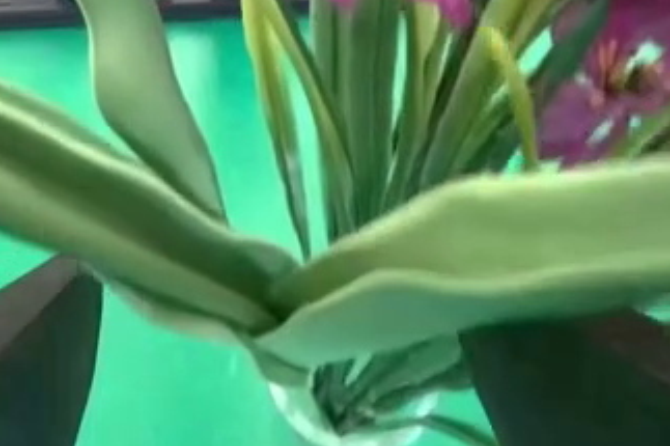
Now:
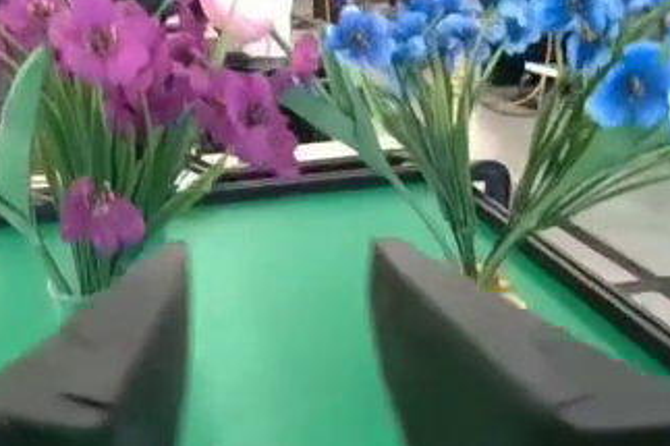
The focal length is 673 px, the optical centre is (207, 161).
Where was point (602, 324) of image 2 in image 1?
out of view
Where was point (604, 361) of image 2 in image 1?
on the gripper
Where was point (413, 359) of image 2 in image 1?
on the gripper
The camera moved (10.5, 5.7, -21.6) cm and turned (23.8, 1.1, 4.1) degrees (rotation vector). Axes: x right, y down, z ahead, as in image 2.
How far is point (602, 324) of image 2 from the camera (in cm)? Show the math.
In image 1: out of view, so can't triangulate
Estimated depth ≈ 52.5 cm
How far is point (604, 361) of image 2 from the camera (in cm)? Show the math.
In image 1: it moves with the camera, so can't triangulate
Estimated depth ≈ 6.6 cm
